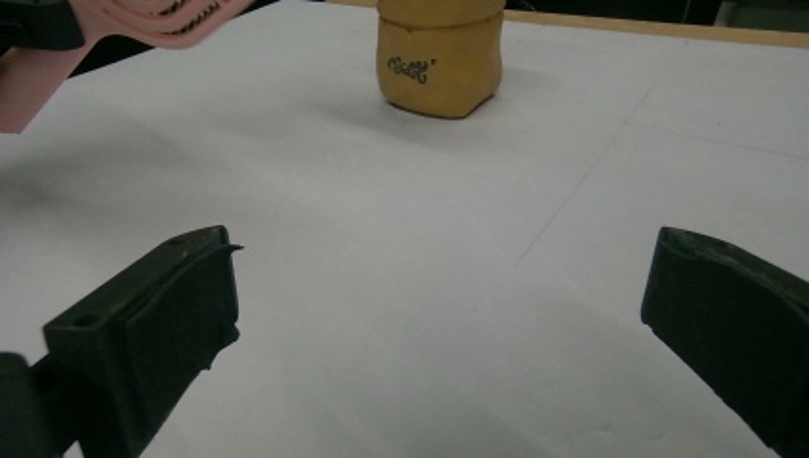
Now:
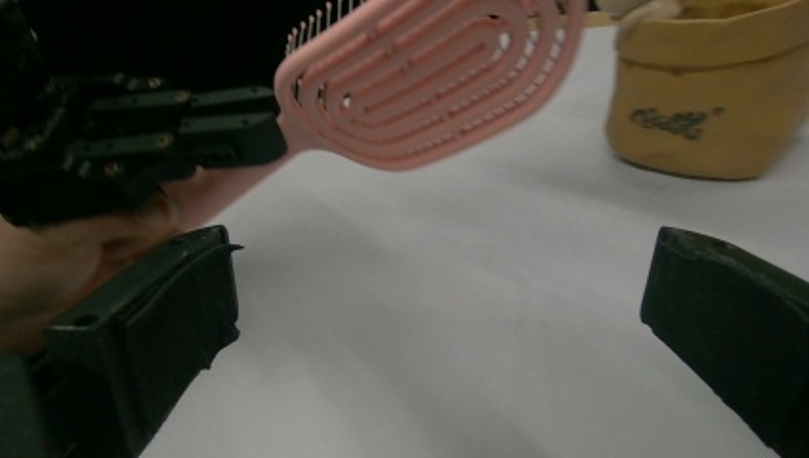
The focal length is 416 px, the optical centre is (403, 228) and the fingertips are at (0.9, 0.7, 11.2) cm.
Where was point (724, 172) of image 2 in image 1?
[444, 111]
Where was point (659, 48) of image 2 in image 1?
[397, 9]
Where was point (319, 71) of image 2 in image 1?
out of view
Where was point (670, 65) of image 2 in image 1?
[405, 24]
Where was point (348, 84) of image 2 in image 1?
out of view
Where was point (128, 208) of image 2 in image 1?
out of view
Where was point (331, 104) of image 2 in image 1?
out of view
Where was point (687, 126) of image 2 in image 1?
[418, 73]
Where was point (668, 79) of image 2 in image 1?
[405, 34]
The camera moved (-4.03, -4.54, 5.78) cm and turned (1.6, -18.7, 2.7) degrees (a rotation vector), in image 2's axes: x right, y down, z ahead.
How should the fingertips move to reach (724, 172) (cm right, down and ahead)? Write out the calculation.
In image 1: (444, 111)
Lens distortion: small
Without the rotation = (444, 111) rotated by (-1.6, 18.7, -2.7) degrees = (584, 108)
Parallax in x = 584 - 724 = -140 px
Pixels from centre = 584 - 403 = 181 px
Depth = (focal length × move right - pixels from centre × move ahead) / parallax = (416 × (-4.03) - 181 × 5.78) / (-140) = (-1676.48 - 1046.18) / (-140) = -2722.66 / (-140) = 19.4 cm
Right of the camera ≈ 15.1 cm
Down from the camera ≈ -2.7 cm
Offset = (right, down, depth) - fingertips = (15.1, -2.7, 19.4) - (0.9, 0.7, 11.2) = (14.2, -3.4, 8.2) cm
Would the fingertips close on that exact spot? no
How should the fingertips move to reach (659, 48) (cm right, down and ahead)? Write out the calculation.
In image 1: (397, 9)
Lens distortion: small
Without the rotation = (397, 9) rotated by (-1.6, 18.7, -2.7) degrees = (525, 11)
Parallax in x = 525 - 659 = -134 px
Pixels from centre = 525 - 403 = 122 px
Depth = (focal length × move right - pixels from centre × move ahead) / parallax = (416 × (-4.03) - 122 × 5.78) / (-134) = (-1676.48 - 705.16) / (-134) = -2381.64 / (-134) = 17.8 cm
Right of the camera = (x - centre x) × depth / focal length = (659 - 403) × 17.8 / 416 = 11.0 cm
Down from the camera = (y - centre y) × depth / focal length = (48 - 228) × 17.8 / 416 = -7.7 cm
Offset = (right, down, depth) - fingertips = (11.0, -7.7, 17.8) - (0.9, 0.7, 11.2) = (10.1, -8.4, 6.6) cm
Would the fingertips close on that exact spot? no
